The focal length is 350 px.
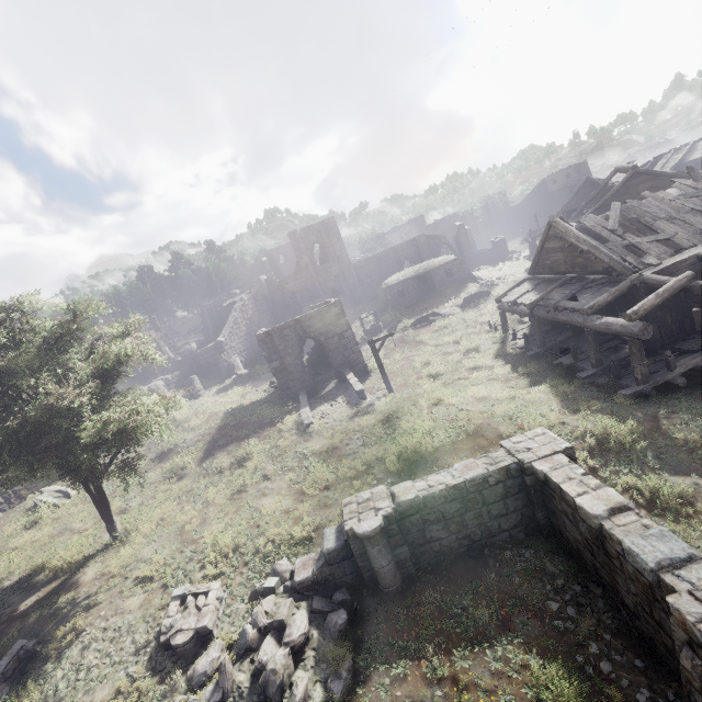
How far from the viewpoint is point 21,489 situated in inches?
793

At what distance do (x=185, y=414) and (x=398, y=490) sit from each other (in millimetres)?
19627

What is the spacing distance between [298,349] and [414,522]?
51.5ft

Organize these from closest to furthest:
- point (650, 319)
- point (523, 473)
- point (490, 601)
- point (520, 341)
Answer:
point (490, 601)
point (523, 473)
point (650, 319)
point (520, 341)

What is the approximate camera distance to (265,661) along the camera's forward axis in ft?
24.9

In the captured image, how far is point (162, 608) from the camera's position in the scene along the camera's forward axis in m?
10.2

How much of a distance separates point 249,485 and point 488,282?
28.5 m

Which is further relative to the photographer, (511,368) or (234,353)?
(234,353)

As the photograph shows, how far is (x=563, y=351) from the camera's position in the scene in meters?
18.2

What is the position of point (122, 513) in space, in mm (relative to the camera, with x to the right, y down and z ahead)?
(-10618, 7563, 16297)

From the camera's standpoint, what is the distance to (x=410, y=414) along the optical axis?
15.9m

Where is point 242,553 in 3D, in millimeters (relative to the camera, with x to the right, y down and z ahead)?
(-3537, 6626, 11492)

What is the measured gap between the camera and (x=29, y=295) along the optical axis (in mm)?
11938

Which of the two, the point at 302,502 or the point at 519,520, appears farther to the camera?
the point at 302,502

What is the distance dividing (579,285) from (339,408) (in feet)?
43.8

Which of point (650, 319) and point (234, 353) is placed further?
point (234, 353)

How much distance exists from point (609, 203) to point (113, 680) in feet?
127

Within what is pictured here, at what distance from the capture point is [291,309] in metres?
43.1

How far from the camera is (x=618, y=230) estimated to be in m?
16.4

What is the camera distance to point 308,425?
1769 cm

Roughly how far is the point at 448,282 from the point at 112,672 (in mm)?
35789

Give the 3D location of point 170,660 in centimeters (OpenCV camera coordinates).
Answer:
(-447, 768, 870)

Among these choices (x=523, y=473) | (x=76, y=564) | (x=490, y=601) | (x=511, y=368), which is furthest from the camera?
(x=511, y=368)
